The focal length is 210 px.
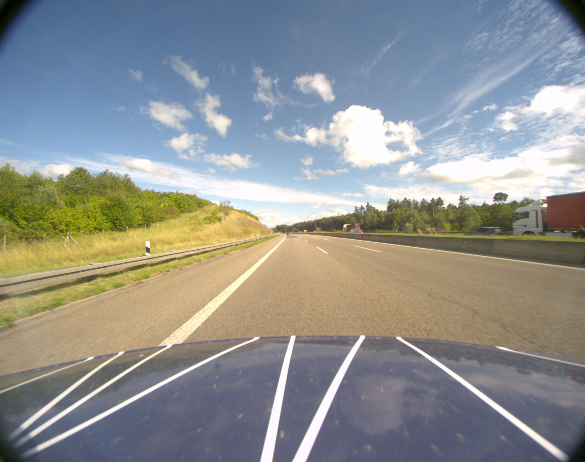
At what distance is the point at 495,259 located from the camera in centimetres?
978

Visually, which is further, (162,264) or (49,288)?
(162,264)

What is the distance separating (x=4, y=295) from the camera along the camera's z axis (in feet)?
13.1

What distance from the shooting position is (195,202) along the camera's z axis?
203 ft

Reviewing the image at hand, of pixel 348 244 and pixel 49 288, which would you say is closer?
pixel 49 288

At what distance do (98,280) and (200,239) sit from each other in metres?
14.4

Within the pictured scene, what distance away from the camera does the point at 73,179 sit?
150 feet

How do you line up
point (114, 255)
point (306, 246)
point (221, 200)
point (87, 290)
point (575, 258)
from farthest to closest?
point (221, 200), point (306, 246), point (114, 255), point (575, 258), point (87, 290)

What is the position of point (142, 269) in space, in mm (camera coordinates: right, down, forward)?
(-5890, 1406, 8015)

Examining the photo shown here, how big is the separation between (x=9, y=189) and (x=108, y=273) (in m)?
25.7

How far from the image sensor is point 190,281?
23.8ft

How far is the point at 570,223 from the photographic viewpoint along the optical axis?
53.6 ft

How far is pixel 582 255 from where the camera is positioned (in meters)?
7.60

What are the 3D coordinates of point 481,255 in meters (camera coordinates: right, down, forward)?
(10.12, 1.20, 11.04)

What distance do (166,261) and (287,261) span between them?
5.79 metres

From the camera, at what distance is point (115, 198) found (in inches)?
978

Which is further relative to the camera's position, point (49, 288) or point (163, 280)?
point (163, 280)

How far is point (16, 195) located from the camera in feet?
62.4

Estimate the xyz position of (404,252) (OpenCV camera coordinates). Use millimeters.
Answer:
(7221, 1264, 13388)

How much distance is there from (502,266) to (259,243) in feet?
76.4

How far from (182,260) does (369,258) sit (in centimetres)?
1020

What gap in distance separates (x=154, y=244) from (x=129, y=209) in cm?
1722

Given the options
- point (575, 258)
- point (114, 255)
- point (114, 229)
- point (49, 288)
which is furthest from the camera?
point (114, 229)
